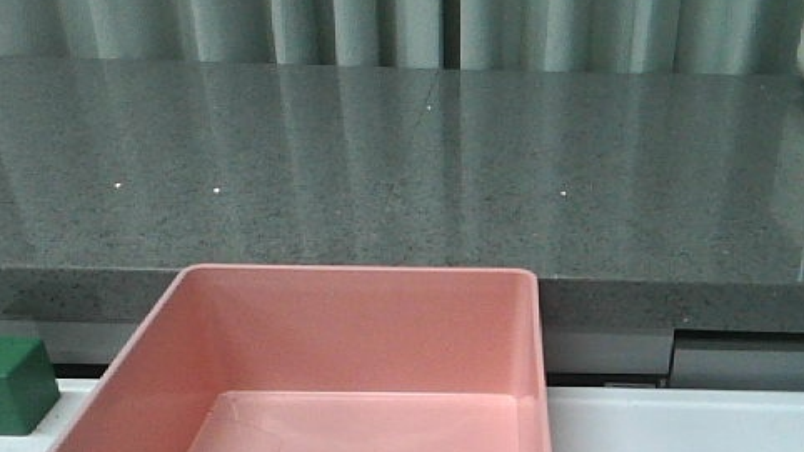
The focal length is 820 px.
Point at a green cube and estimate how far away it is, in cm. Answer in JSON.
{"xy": [10, 391], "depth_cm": 54.6}
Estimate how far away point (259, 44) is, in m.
1.16
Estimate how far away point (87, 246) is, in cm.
60.6
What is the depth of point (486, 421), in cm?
58.0
